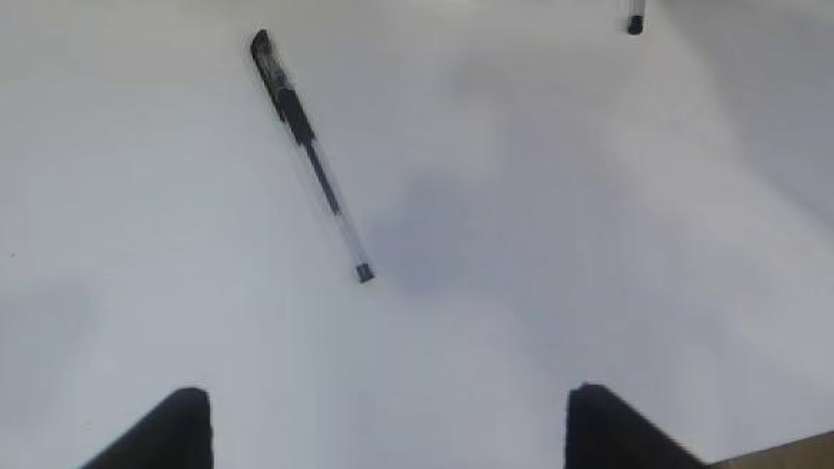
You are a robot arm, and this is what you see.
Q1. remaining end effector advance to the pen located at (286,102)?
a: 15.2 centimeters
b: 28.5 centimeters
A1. b

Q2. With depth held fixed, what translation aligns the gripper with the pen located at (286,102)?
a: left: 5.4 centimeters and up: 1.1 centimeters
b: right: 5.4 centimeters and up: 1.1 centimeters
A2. a

